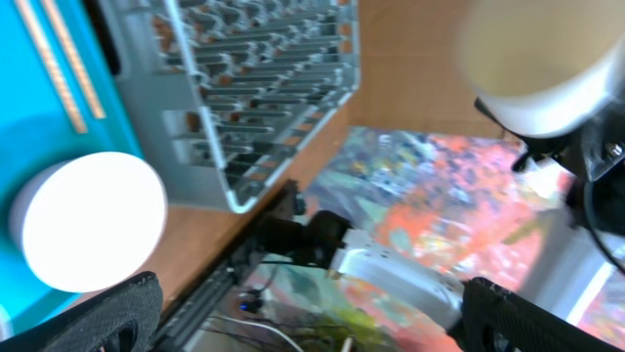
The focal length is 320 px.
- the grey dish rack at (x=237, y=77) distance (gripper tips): 421 mm
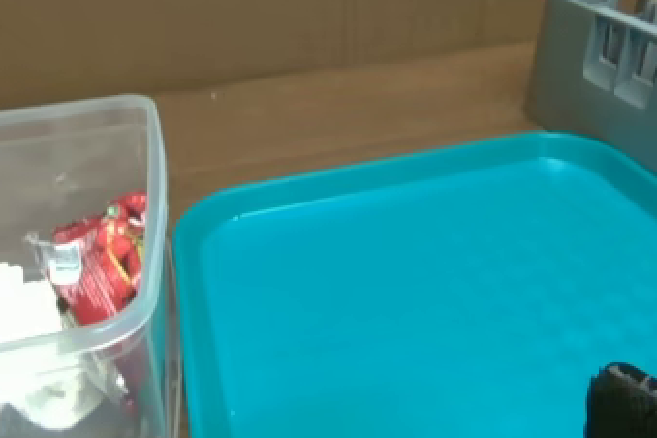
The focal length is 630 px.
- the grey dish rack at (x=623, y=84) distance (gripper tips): 398 mm
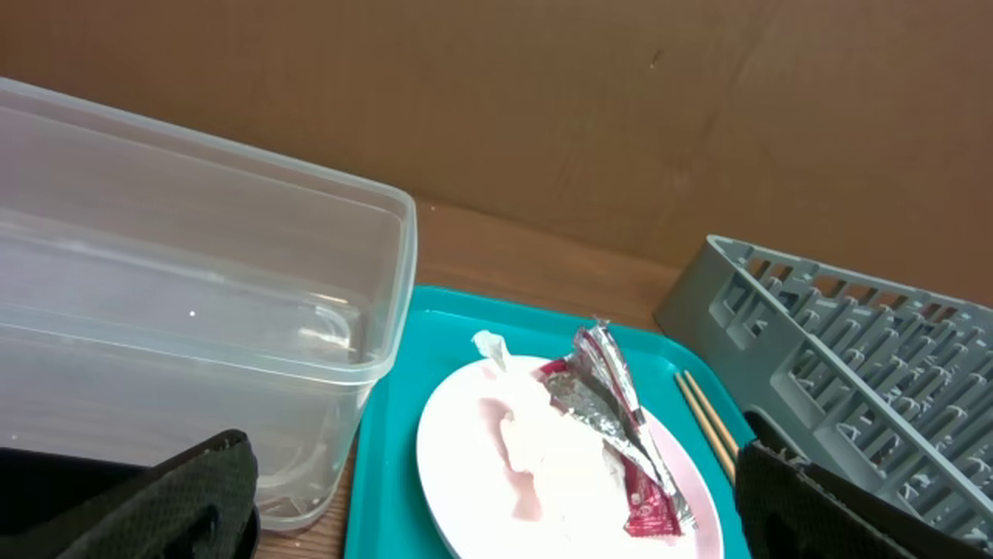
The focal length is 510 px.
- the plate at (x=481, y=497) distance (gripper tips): 197 mm
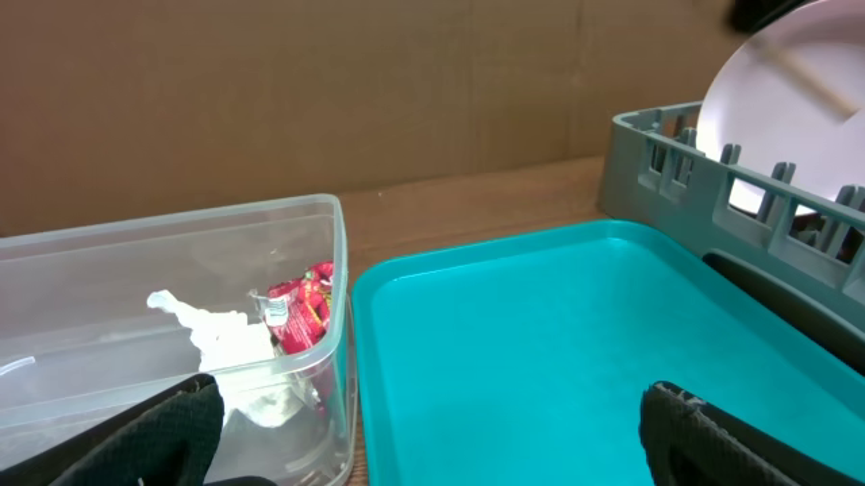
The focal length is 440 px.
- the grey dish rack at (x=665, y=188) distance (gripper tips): 398 mm
